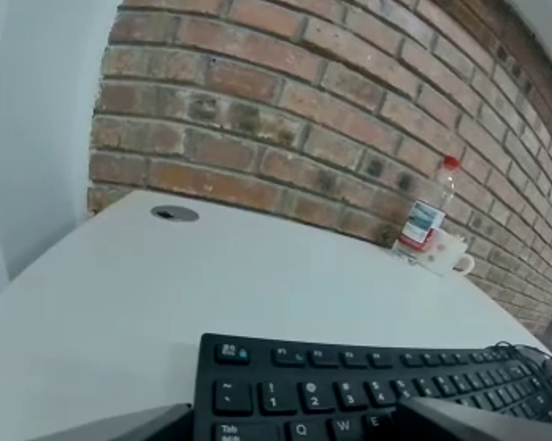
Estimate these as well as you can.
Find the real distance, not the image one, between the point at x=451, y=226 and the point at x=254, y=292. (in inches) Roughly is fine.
22 inches.

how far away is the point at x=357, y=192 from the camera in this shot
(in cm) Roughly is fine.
47 centimeters.

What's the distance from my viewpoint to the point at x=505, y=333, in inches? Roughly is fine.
11 inches.

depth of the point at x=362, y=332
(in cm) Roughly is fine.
19 centimeters.

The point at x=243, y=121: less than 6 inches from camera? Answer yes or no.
No.

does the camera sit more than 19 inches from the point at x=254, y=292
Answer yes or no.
No.

